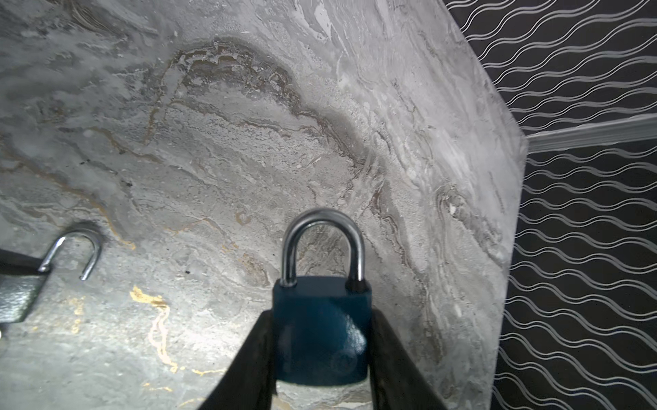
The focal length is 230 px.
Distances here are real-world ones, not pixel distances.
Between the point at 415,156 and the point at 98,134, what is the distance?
0.367 metres

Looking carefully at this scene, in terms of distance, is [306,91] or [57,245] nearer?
[57,245]

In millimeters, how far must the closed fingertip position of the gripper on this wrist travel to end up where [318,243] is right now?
172

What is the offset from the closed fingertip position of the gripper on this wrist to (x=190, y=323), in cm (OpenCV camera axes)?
(-11.3, 5.5, 10.2)

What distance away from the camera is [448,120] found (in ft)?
1.367

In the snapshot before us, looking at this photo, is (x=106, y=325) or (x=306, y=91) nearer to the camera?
(x=106, y=325)

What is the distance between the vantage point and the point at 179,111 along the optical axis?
0.634ft

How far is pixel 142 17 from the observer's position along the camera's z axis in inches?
7.09

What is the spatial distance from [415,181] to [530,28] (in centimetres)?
37.8

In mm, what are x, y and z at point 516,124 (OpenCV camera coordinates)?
(504, -163, 595)

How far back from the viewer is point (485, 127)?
495 millimetres

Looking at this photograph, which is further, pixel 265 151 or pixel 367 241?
pixel 367 241

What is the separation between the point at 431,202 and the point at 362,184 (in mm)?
157

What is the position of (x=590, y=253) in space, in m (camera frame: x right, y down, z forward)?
(0.578, 0.125, 0.496)

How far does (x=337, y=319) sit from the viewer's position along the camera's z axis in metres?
0.082

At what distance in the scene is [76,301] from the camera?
0.160 meters

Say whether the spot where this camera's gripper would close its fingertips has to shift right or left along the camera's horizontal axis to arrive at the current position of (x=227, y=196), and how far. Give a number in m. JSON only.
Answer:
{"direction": "left", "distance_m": 0.088}

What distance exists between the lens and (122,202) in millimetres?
173

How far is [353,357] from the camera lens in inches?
3.26

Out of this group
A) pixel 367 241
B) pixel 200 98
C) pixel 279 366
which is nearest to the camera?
pixel 279 366

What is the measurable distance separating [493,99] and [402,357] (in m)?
0.628

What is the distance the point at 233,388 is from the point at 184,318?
0.171m

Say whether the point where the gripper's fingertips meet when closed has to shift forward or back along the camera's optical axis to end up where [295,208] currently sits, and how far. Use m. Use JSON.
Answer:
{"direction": "forward", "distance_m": 0.156}

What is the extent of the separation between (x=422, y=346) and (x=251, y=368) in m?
0.397

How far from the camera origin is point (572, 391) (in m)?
0.440

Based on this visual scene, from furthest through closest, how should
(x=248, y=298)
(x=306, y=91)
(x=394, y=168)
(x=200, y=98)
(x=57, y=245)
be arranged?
(x=394, y=168) → (x=306, y=91) → (x=248, y=298) → (x=200, y=98) → (x=57, y=245)

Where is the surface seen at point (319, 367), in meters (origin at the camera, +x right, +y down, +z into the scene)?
(-0.001, 0.060, 0.083)
